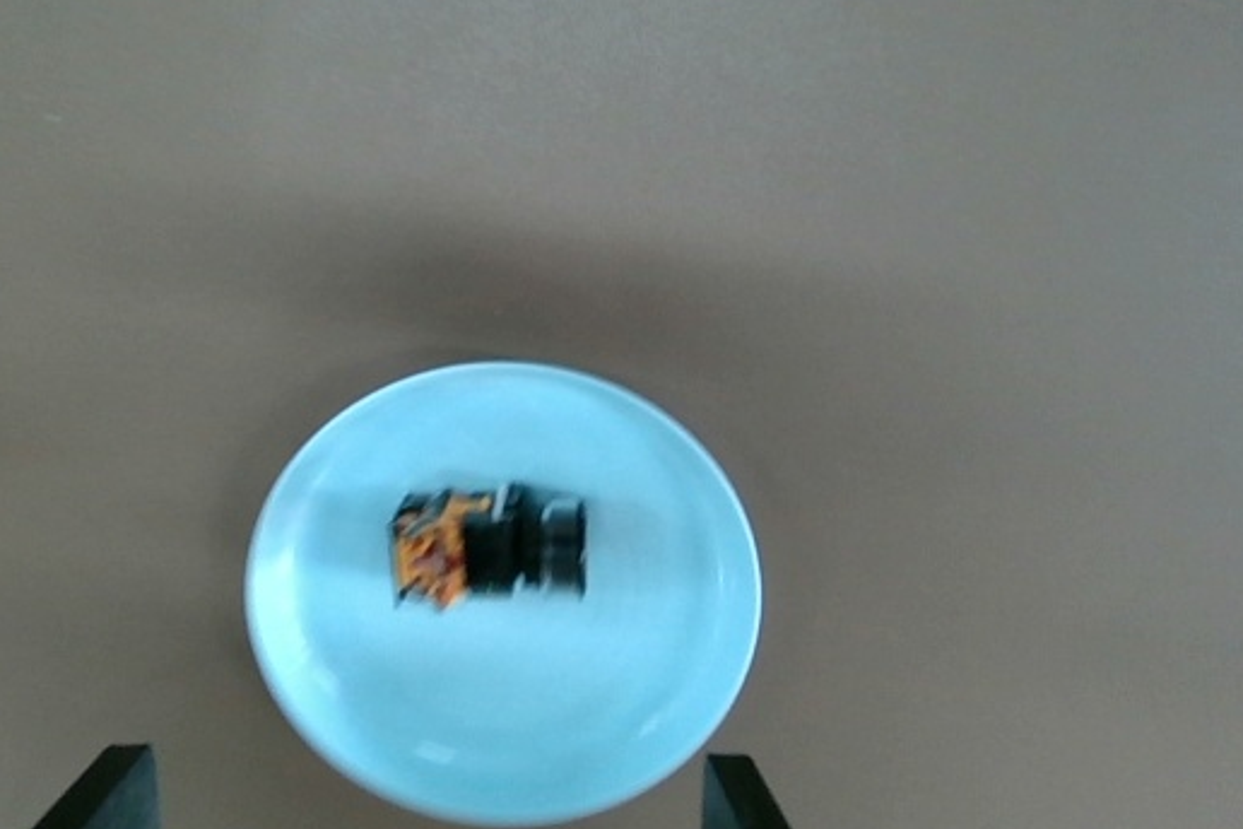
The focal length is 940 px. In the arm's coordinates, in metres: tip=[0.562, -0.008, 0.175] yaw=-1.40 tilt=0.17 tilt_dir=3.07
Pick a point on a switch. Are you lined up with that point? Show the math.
Switch: at (487, 545)
Going straight down, the gripper lands at: (484, 464)
Offset right in the image ≈ 0.003 m
Offset up in the image ≈ -0.021 m
Image right, in the arm's axes = (cos(yaw), sin(yaw)) = (cos(-1.40), sin(-1.40)) = (0.170, -0.985)
Image up, in the arm's axes = (-sin(yaw), cos(yaw)) = (0.985, 0.170)
Move = offset right × image right + offset up × image up = 0.003 × (0.170, -0.985) + (-0.021) × (0.985, 0.170) = (-0.020, -0.007) m
Target = tip + move = (0.562, -0.008) + (-0.020, -0.007) = (0.542, -0.015) m
Length of the move = √((-0.020)² + (-0.007)²) = 0.021 m
Lined up (within 0.02 m)? 0.021 ≥ 0.02, so no
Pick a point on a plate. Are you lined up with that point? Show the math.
Plate: at (519, 736)
Going straight down, the gripper lands at: (484, 464)
Offset right in the image ≈ 0.012 m
Offset up in the image ≈ -0.112 m
Image right, in the arm's axes = (cos(yaw), sin(yaw)) = (cos(-1.40), sin(-1.40)) = (0.170, -0.985)
Image up, in the arm's axes = (-sin(yaw), cos(yaw)) = (0.985, 0.170)
Move = offset right × image right + offset up × image up = 0.012 × (0.170, -0.985) + (-0.112) × (0.985, 0.170) = (-0.108, -0.031) m
Target = tip + move = (0.562, -0.008) + (-0.108, -0.031) = (0.454, -0.039) m
Length of the move = √((-0.108)² + (-0.031)²) = 0.112 m
Lined up (within 0.02 m)? 0.112 ≥ 0.02, so no
